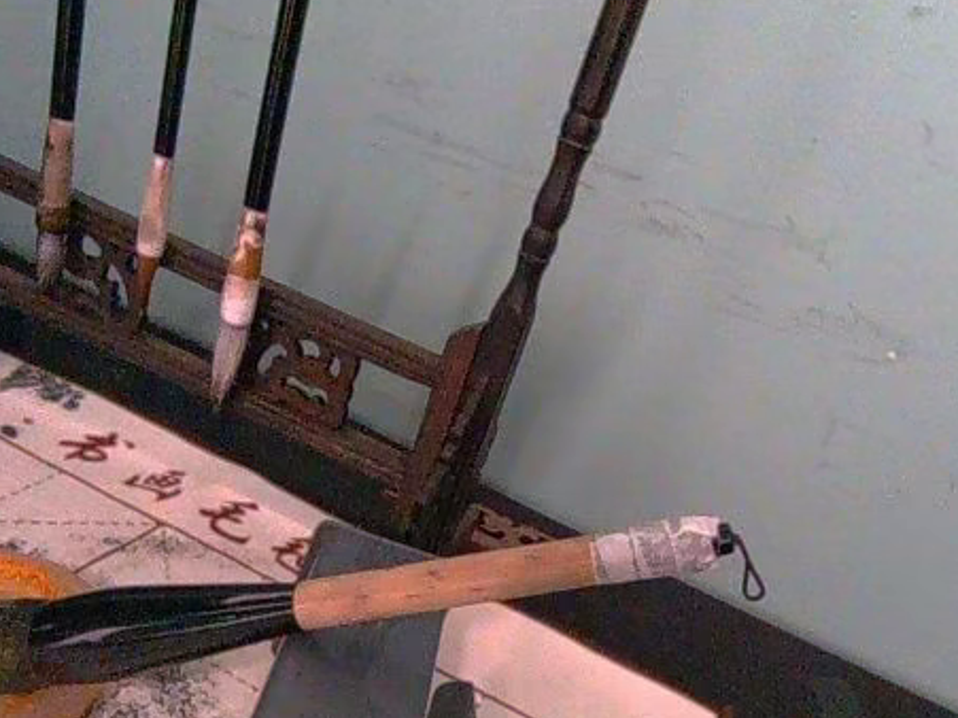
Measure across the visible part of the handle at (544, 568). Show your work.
Physical size: about 11.5 cm
Endpoints: (295, 610), (724, 538)
Size in the image = sqrt((724 - 295)^2 + (610 - 538)^2) = 435 px
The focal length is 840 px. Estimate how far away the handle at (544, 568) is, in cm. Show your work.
Depth = focal length * physical size / size in the image = 840 * 11.5 / 435 = 22.2 cm
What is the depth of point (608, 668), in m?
0.362
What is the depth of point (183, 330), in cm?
47.3
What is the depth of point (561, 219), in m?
0.290
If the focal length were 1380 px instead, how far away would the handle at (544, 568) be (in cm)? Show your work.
Depth = focal length * physical size / size in the image = 1380 * 11.5 / 435 = 36.5 cm
